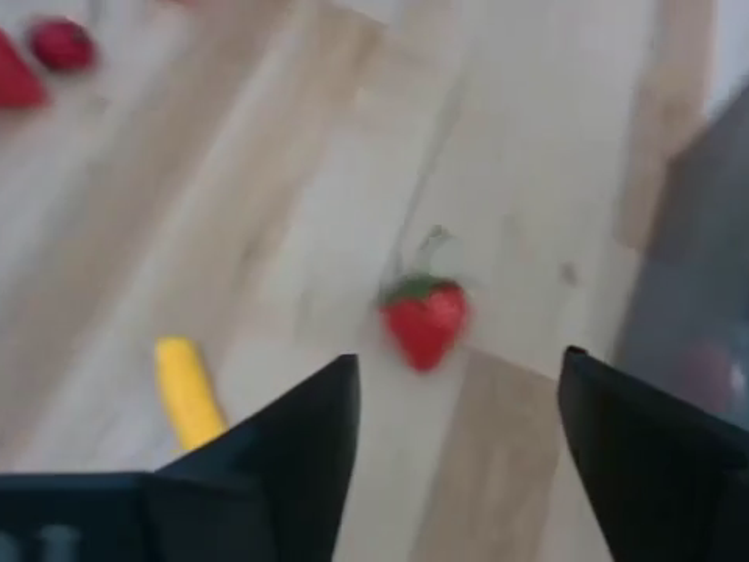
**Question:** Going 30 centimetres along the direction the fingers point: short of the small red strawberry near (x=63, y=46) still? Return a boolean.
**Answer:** False

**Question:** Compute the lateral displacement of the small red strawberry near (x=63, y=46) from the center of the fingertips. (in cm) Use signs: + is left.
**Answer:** +15.1

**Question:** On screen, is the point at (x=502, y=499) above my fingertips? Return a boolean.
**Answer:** False

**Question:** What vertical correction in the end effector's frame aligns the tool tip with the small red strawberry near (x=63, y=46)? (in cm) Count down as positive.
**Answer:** -7.8

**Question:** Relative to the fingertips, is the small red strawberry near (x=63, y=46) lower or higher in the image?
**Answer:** Higher

